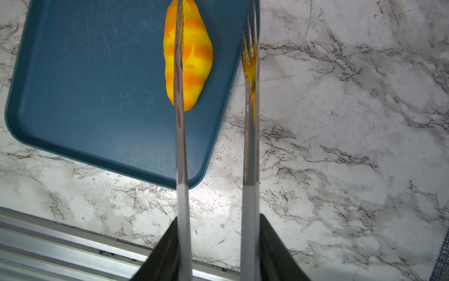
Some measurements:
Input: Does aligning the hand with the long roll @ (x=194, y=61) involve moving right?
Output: No.
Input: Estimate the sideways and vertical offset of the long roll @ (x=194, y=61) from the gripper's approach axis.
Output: Left by 3.1 centimeters, up by 7.9 centimeters.
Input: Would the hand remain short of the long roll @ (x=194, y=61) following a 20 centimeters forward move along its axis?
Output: No.
